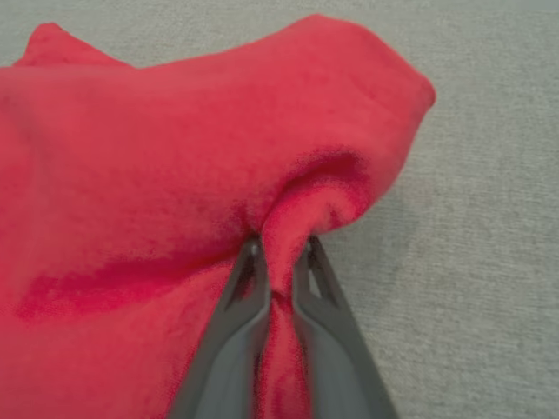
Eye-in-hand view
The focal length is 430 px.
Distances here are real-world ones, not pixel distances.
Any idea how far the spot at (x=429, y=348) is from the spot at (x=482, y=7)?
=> ~231 mm
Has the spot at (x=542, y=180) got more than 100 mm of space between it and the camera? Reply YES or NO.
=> YES
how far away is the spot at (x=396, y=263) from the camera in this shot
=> ~149 mm
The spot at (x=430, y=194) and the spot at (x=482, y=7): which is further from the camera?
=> The spot at (x=482, y=7)
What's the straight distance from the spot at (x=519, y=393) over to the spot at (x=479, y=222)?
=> ~59 mm
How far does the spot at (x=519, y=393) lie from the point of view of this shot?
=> ~124 mm
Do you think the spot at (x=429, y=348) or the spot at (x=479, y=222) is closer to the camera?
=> The spot at (x=429, y=348)
